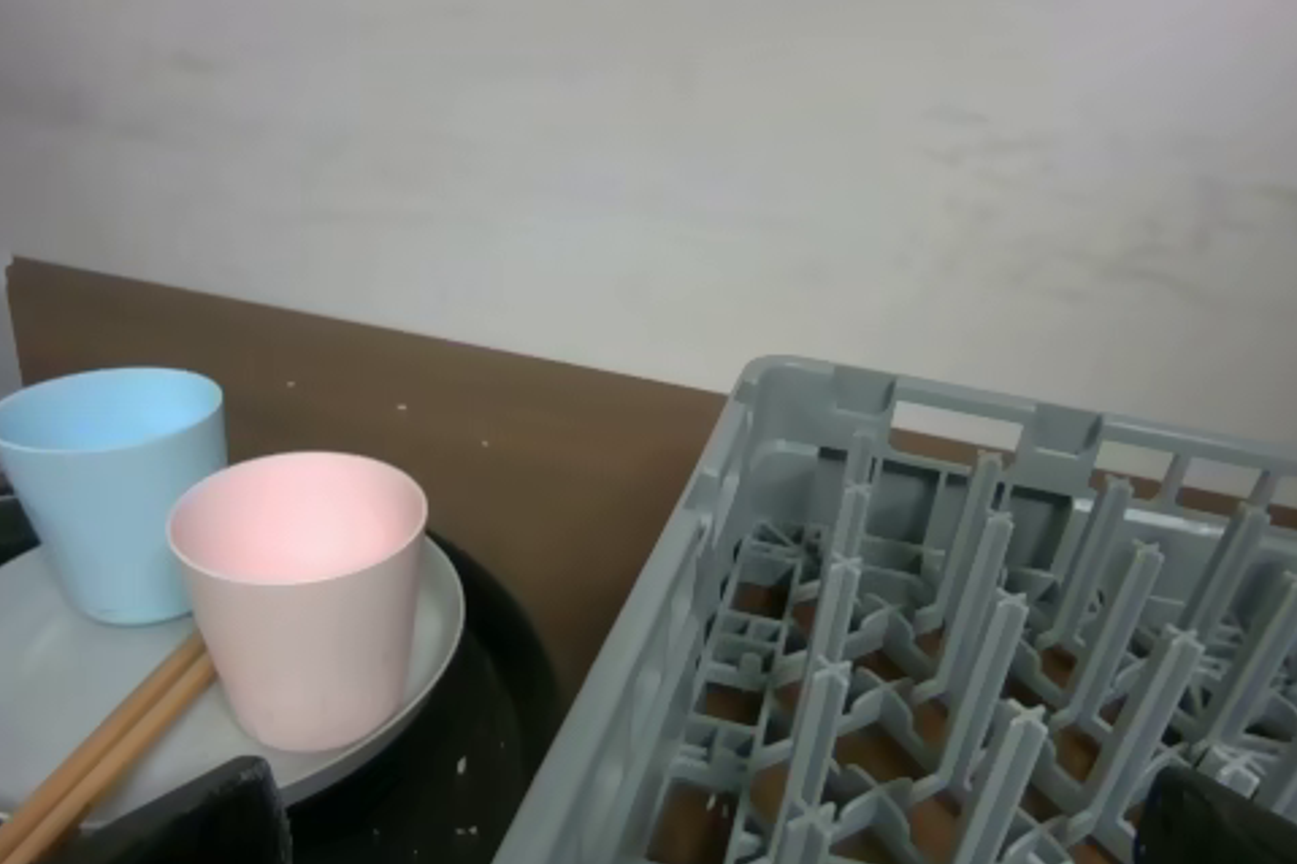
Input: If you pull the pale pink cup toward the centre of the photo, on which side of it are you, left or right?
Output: Right.
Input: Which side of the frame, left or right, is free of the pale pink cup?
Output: Right.
